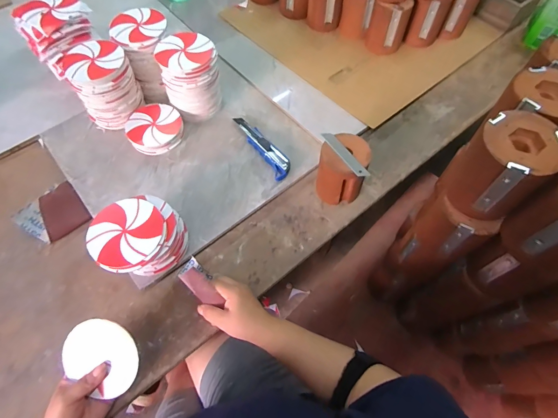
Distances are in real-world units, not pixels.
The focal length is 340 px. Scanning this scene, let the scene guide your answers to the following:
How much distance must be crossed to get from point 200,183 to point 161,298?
8.10 inches

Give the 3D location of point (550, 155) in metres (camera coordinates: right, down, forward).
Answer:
(0.258, -0.051, 0.320)

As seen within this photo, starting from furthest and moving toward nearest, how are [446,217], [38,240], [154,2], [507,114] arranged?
[154,2] > [38,240] > [446,217] > [507,114]

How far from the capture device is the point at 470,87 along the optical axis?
0.718 m

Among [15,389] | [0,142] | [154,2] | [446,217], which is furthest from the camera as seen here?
[154,2]

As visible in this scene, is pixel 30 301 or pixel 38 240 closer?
pixel 30 301

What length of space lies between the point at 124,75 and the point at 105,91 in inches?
1.71

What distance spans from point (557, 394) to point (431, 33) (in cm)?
72.1

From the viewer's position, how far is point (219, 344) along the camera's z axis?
559mm

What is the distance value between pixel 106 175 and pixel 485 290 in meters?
0.631

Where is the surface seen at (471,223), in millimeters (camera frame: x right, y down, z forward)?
(228, 17, 397)

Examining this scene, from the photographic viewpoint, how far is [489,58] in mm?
756

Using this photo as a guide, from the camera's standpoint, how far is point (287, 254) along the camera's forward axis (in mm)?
549

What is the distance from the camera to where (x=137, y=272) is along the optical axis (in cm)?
49.8

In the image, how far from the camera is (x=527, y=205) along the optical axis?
1.151ft

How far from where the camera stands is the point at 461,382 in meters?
0.677

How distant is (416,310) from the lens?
658mm

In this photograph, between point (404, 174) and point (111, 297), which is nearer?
point (111, 297)

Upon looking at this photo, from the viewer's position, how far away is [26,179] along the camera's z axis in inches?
24.40

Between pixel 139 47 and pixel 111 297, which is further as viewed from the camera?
pixel 139 47

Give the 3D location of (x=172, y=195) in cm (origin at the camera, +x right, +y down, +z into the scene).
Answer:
(-18.8, -2.4, 59.1)

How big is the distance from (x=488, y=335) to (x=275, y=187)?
0.424 meters

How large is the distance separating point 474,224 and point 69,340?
0.525 metres
